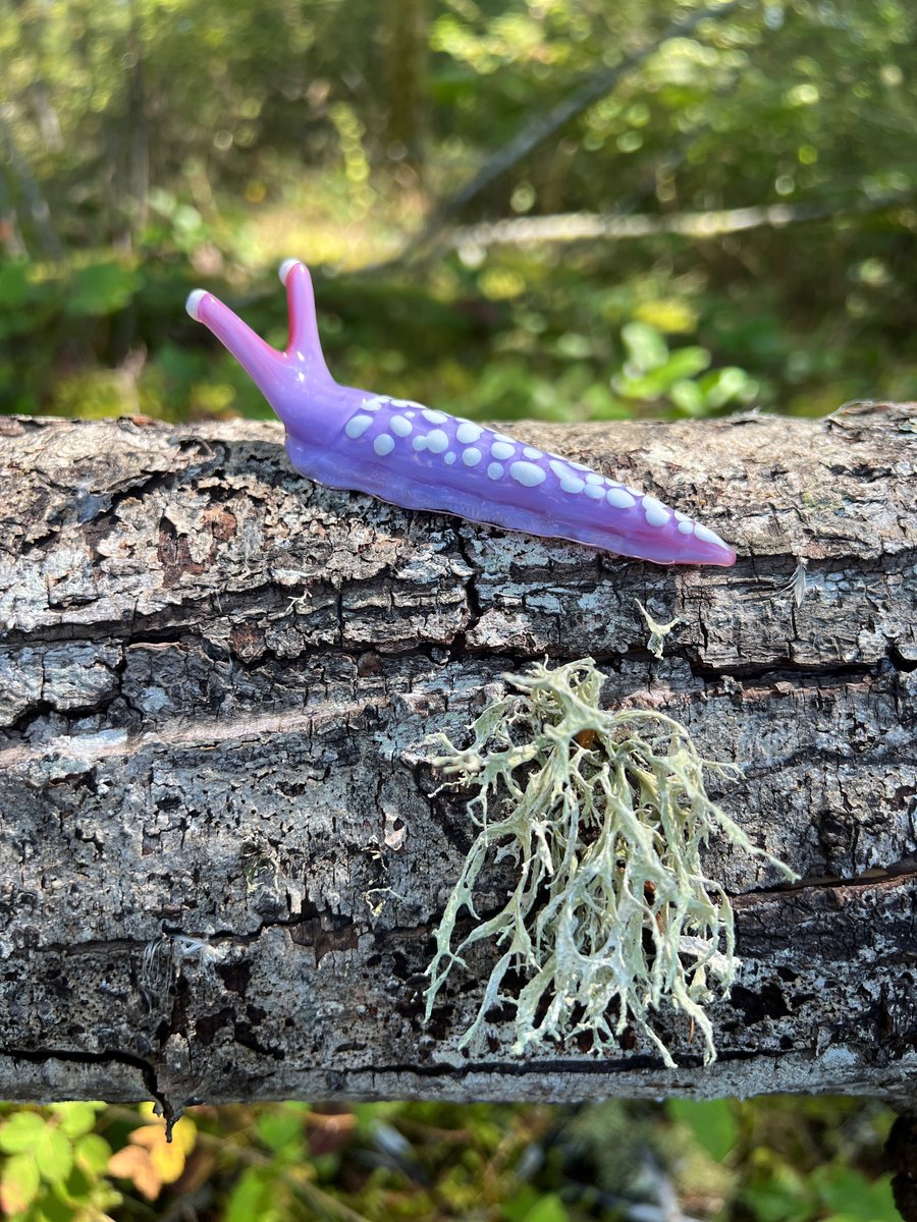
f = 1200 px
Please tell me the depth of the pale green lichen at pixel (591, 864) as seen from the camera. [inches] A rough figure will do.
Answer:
5 inches
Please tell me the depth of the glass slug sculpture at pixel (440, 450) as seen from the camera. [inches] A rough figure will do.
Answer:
6 inches
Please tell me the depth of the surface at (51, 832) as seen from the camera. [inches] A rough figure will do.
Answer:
6 inches
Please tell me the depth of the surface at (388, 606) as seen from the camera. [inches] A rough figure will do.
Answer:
6 inches
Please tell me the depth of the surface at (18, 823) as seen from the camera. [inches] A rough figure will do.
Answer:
6 inches
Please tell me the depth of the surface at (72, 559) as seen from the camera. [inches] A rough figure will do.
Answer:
6 inches
